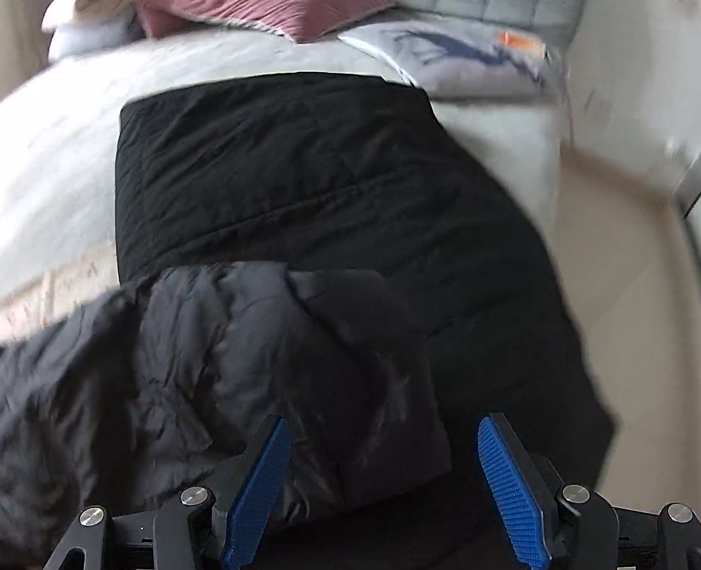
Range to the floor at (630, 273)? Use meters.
0.992 m
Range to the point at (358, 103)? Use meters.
0.399 m
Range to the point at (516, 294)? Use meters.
0.284 m
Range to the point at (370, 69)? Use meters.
0.615 m
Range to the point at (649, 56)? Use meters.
0.739 m
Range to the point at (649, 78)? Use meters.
0.799 m
